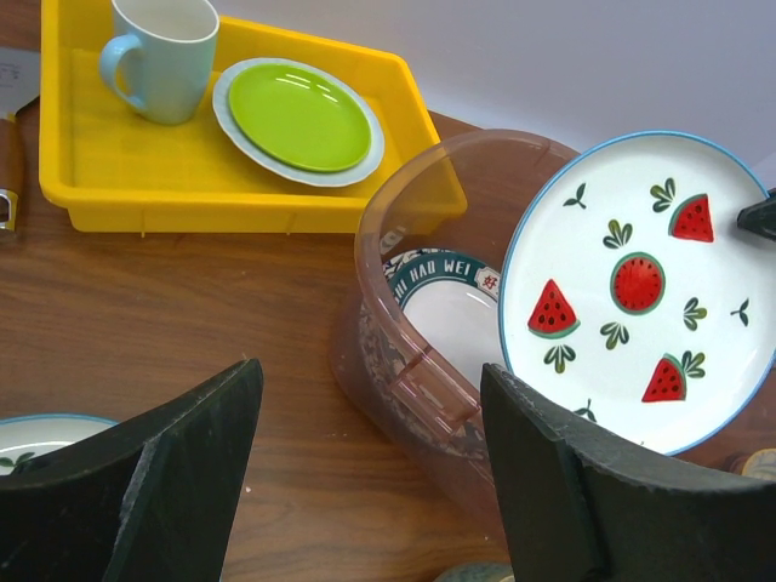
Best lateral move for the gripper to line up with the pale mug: left.
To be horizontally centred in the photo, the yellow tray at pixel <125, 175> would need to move right.
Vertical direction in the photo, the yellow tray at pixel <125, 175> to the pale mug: up.
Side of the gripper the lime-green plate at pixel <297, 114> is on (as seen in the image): left
